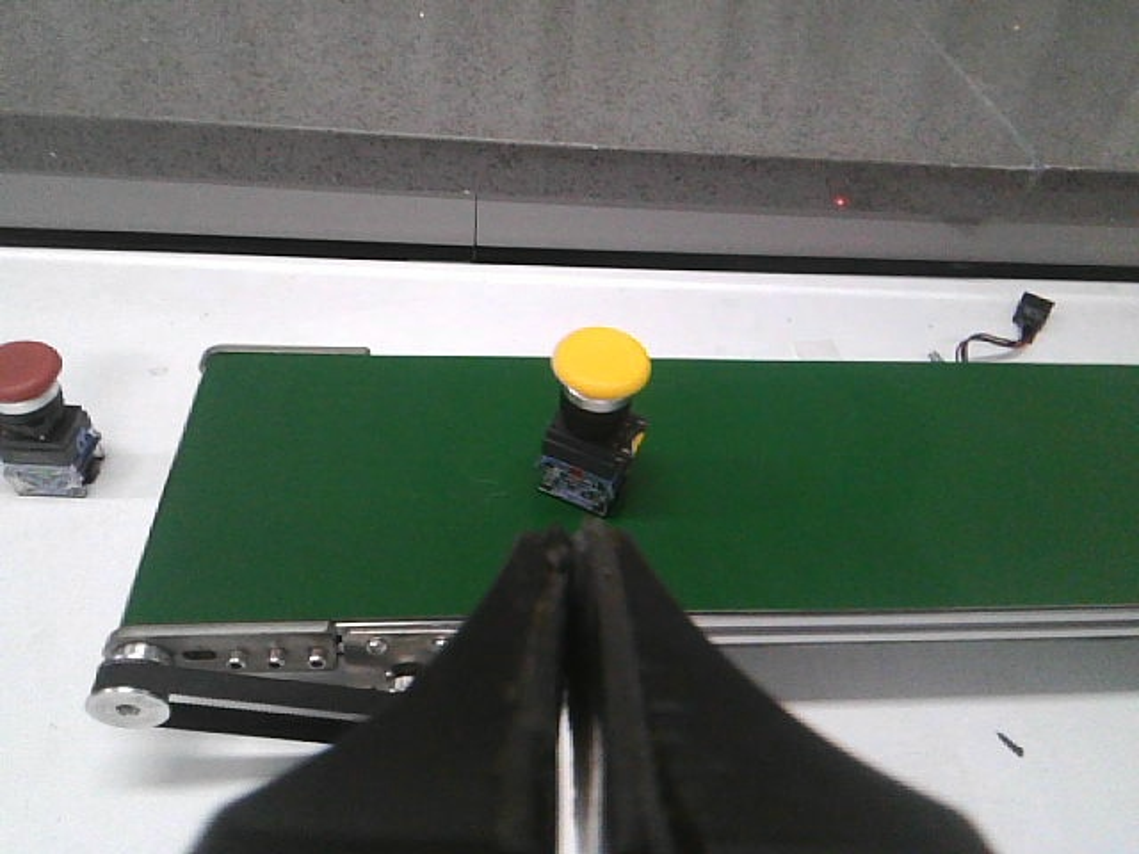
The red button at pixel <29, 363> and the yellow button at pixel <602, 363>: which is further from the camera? red button
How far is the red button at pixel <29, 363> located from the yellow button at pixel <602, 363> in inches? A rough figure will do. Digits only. 11
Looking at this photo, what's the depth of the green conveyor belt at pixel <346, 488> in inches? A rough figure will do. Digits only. 15
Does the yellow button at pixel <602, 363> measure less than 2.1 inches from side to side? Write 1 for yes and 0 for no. 1
